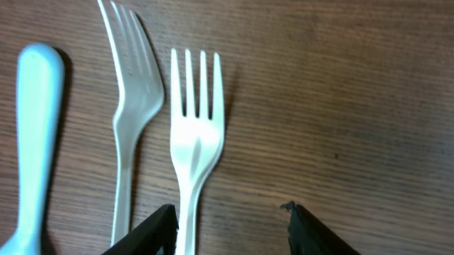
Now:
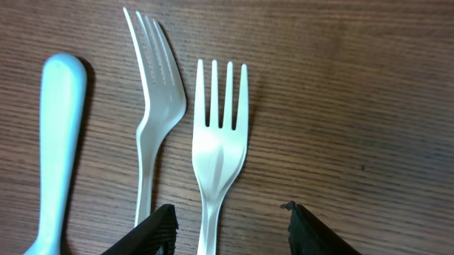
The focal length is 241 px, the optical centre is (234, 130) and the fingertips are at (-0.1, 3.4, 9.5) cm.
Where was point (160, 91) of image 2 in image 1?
[137, 81]
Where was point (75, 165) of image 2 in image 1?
[55, 156]
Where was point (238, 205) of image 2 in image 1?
[216, 194]
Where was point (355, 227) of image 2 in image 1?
[330, 213]
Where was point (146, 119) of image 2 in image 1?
[121, 109]
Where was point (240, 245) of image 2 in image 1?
[219, 233]
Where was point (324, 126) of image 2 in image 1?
[299, 116]
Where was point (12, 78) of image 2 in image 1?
out of view
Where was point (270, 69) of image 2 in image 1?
[246, 60]
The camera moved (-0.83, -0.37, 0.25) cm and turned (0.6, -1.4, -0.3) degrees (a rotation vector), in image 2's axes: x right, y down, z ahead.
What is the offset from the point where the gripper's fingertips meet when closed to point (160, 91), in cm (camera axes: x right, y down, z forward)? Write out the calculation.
In image 1: (137, 81)
Lens distortion: small
Corrected for the turn = (137, 81) rotated by (-0.6, 1.4, 0.3) degrees = (144, 84)
Disparity in x = 144 - 160 = -16 px
Pixels from centre = 144 - 234 = -90 px
Depth = (focal length × move right - pixels from centre × move ahead) / disparity = (241 × (-0.83) - (-90) × 0.25) / (-16) = (-200.03 - (-22.5)) / (-16) = -177.53 / (-16) = 11.1 cm
Right of the camera = (x - centre x) × depth / focal length = (160 - 234) × 11.1 / 241 = -3.4 cm
Down from the camera = (y - centre y) × depth / focal length = (91 - 130) × 11.1 / 241 = -1.8 cm
Offset = (right, down, depth) - fingertips = (-3.4, -1.8, 11.1) - (-0.1, 3.4, 9.5) = (-3.3, -5.2, 1.6) cm
Would the fingertips close on that exact spot? no
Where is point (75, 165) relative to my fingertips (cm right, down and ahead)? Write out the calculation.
In image 1: (55, 156)
Lens distortion: small, but the shift is too small to rely on once the turn is undone
Depth ≈ 13.0 cm
Right of the camera = (x - centre x) × depth / focal length = (75 - 234) × 13.0 / 241 = -8.6 cm
Down from the camera = (y - centre y) × depth / focal length = (165 - 130) × 13.0 / 241 = 1.9 cm
Offset = (right, down, depth) - fingertips = (-8.6, 1.9, 13.0) - (-0.1, 3.4, 9.5) = (-8.5, -1.5, 3.5) cm
Would the fingertips close on that exact spot? no
